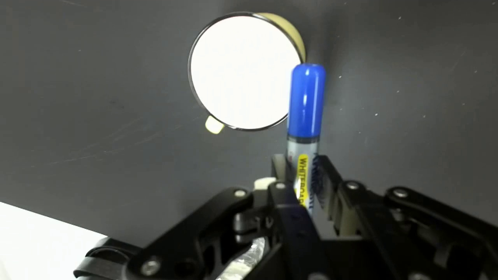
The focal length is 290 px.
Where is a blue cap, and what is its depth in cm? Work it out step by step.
Position in the image: (308, 73)
Opposite edges: (303, 137), (310, 64)
Size in pixels = √((310 - 303)² + (137 - 64)²) = 73 px
Physical size ≈ 3.7 cm
Depth = focal length × physical size / size in pixels = 290 × 3.7 / 73 = 14.7 cm
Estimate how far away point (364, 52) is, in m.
0.28
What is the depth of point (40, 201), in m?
0.52
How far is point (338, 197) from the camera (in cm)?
12.9
